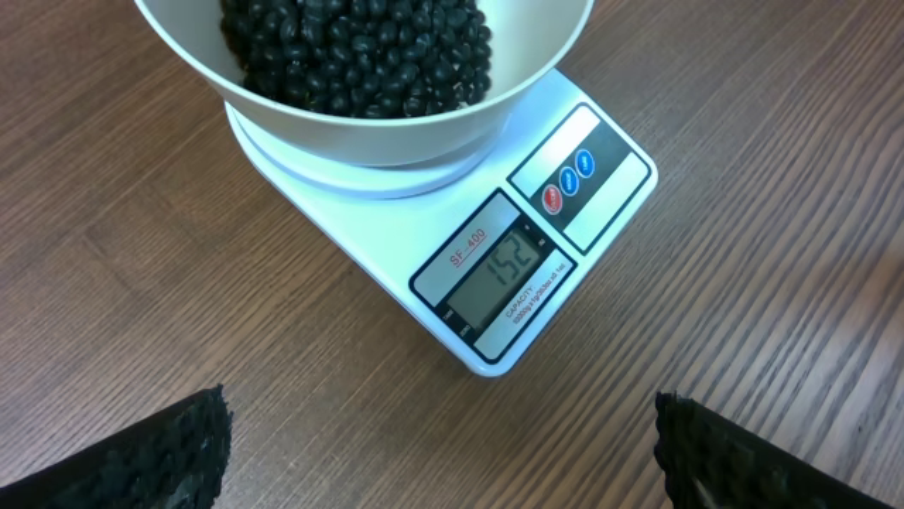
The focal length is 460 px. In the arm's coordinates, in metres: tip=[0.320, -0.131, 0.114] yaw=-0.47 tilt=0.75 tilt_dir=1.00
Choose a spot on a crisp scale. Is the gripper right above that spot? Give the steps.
Crisp scale: at (478, 233)
Where the gripper would land: (424, 402)
Offset right in the image ~ 0.023 m
Offset up in the image ~ 0.079 m
Image right, in the arm's axes = (cos(yaw), sin(yaw)) = (cos(-0.47), sin(-0.47)) = (0.892, -0.453)
Image up, in the arm's axes = (-sin(yaw), cos(yaw)) = (0.453, 0.892)
Move = offset right * image right + offset up * image up = 0.023 * (0.892, -0.453) + 0.079 * (0.453, 0.892) = (0.056, 0.060) m
New position = tip + move = (0.320, -0.131) + (0.056, 0.060) = (0.376, -0.071) m
Distance to move = sqrt(0.056**2 + 0.060**2) = 0.082 m
Lined up (within 0.02 m)? 0.082 >= 0.02, so no
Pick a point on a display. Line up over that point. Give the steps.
Display: at (497, 277)
Where the gripper would land: (424, 402)
Offset right in the image ~ 0.032 m
Offset up in the image ~ 0.058 m
Image right, in the arm's axes = (cos(yaw), sin(yaw)) = (cos(-0.47), sin(-0.47)) = (0.892, -0.453)
Image up, in the arm's axes = (-sin(yaw), cos(yaw)) = (0.453, 0.892)
Move = offset right * image right + offset up * image up = 0.032 * (0.892, -0.453) + 0.058 * (0.453, 0.892) = (0.055, 0.037) m
New position = tip + move = (0.320, -0.131) + (0.055, 0.037) = (0.375, -0.094) m
Distance to move = sqrt(0.055**2 + 0.037**2) = 0.066 m
Already lined up (within 0.02 m)? 0.066 >= 0.02, so no
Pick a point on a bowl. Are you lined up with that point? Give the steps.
Bowl: at (534, 26)
Where the gripper would land: (424, 402)
Offset right in the image ~ 0.043 m
Offset up in the image ~ 0.163 m
Image right, in the arm's axes = (cos(yaw), sin(yaw)) = (cos(-0.47), sin(-0.47)) = (0.892, -0.453)
Image up, in the arm's axes = (-sin(yaw), cos(yaw)) = (0.453, 0.892)
Move = offset right * image right + offset up * image up = 0.043 * (0.892, -0.453) + 0.163 * (0.453, 0.892) = (0.112, 0.126) m
New position = tip + move = (0.320, -0.131) + (0.112, 0.126) = (0.432, -0.005) m
Distance to move = sqrt(0.112**2 + 0.126**2) = 0.169 m
Lined up (within 0.02 m)? 0.169 >= 0.02, so no
